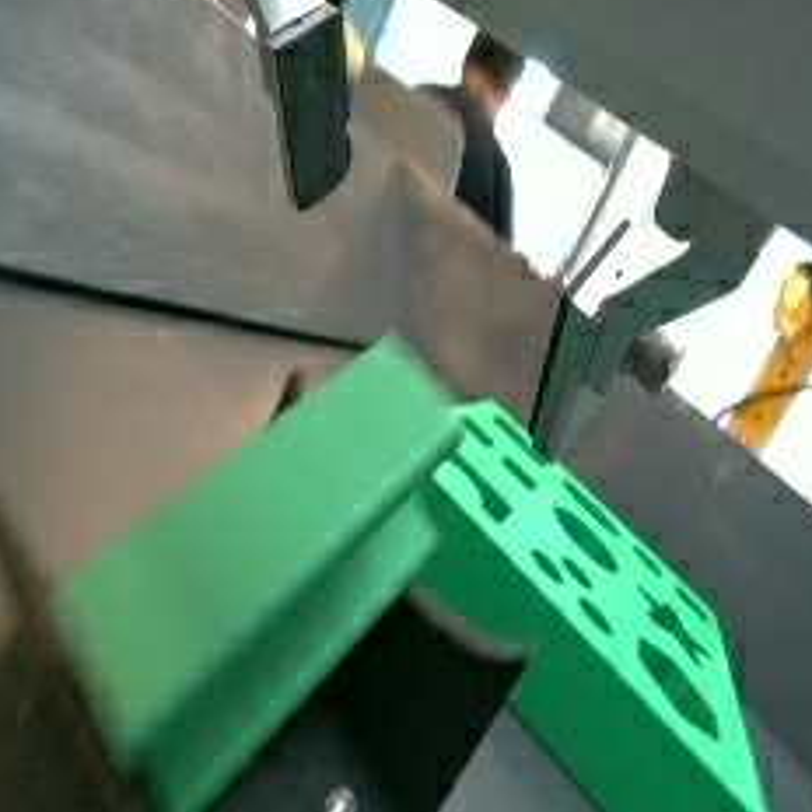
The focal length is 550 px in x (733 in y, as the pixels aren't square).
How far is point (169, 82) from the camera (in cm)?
40.0
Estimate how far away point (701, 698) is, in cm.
30.4
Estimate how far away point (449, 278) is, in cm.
65.8
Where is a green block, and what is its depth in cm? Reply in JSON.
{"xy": [201, 631], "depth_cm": 11.5}
